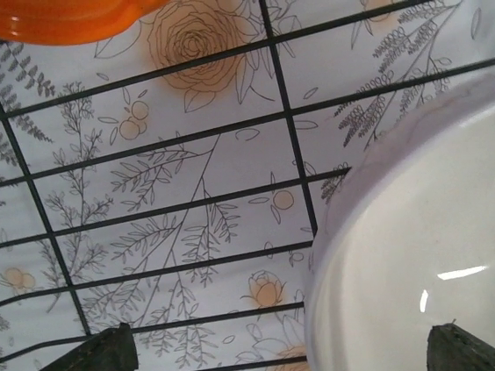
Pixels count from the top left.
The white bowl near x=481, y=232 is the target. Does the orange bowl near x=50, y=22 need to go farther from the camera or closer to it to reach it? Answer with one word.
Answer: Farther.
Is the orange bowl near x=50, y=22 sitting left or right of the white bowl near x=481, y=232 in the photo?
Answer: Left.
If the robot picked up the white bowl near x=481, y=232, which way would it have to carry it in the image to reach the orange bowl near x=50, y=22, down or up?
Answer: Up.
